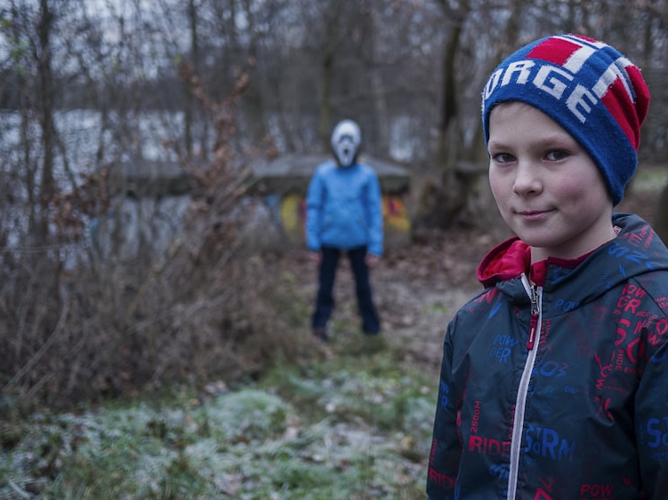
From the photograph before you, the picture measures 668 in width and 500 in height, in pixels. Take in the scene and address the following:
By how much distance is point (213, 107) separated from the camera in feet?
23.6

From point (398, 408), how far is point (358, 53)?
51.4 feet

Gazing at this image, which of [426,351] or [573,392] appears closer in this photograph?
[573,392]

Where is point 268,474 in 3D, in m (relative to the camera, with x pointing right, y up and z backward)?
(-0.39, -1.34, -4.12)

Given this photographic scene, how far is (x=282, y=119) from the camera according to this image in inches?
749

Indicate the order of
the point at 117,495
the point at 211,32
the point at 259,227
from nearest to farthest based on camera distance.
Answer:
the point at 117,495 < the point at 259,227 < the point at 211,32

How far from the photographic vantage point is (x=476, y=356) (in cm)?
182

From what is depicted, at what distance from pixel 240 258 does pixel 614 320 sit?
612 centimetres

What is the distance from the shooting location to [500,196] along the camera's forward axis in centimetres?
173

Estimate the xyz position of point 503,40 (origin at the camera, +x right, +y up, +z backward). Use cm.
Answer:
(244, 302, -975)

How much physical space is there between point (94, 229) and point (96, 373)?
126 centimetres

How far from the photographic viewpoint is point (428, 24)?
16128mm

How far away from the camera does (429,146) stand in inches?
898

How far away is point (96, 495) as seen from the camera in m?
3.58

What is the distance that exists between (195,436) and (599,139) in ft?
11.9

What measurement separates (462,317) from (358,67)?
1923cm

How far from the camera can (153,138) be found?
718cm

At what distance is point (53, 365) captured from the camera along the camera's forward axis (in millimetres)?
4955

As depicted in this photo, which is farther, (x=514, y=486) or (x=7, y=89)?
(x=7, y=89)

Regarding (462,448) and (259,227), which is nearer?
(462,448)

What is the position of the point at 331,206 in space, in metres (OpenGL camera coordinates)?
(-0.02, 0.45, -7.17)

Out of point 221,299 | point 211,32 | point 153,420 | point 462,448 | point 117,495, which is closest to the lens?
point 462,448

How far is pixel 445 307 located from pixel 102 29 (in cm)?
522
